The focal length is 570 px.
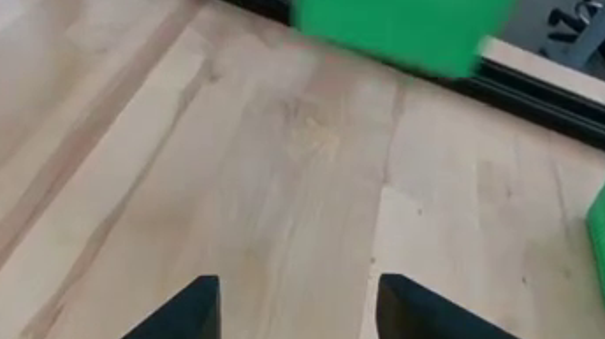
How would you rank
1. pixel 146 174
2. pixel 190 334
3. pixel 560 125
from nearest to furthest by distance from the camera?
1. pixel 190 334
2. pixel 146 174
3. pixel 560 125

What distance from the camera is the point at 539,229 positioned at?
0.544m

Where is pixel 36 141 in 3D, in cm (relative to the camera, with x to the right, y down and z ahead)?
(-20.2, -2.2, 41.5)

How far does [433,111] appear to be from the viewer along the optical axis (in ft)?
2.082

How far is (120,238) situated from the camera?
1.243ft

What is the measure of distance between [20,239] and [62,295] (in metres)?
0.051

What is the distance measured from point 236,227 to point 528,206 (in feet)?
0.981

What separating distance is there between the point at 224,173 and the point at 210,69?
0.143 meters

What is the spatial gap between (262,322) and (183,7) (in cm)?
39.1

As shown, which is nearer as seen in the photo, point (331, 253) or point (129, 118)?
point (331, 253)

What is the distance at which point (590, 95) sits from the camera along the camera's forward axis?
75.3 centimetres

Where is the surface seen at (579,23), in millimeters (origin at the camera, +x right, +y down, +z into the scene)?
(1497, -790, 3313)

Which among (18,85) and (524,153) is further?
(524,153)

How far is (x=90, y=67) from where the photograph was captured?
501mm

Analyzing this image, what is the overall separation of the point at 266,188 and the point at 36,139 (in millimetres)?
182

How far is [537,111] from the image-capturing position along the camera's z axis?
2.237 ft

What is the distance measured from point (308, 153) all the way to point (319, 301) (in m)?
0.155

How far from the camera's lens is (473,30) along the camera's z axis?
27.6 centimetres

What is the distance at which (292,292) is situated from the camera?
1.298 feet

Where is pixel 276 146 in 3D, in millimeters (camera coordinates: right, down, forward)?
(-24, -20, 506)

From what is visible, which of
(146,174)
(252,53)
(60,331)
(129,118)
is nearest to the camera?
(60,331)

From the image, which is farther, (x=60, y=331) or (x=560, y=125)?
(x=560, y=125)

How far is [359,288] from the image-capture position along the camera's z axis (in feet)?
1.376
